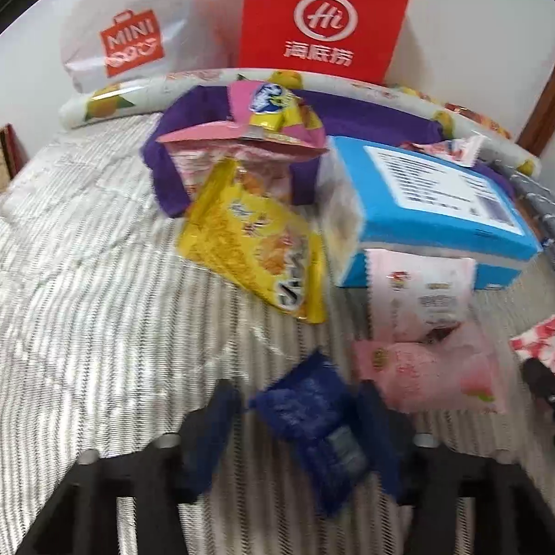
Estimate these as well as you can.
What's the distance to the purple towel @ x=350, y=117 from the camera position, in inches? 12.0 inches
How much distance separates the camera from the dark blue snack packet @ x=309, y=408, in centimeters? 10.9 centimeters
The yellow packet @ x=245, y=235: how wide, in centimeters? 4.5 centimeters
